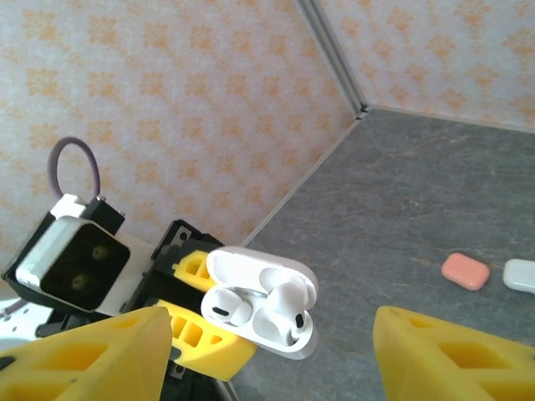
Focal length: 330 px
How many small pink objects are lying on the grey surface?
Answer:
One
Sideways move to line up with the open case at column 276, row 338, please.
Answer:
0.002 meters to the right.
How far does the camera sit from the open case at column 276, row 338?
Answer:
About 0.150 meters.
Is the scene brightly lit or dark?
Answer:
Brightly lit
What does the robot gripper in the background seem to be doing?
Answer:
Holding an open earbud case
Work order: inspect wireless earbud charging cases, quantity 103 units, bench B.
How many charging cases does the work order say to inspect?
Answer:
103 units
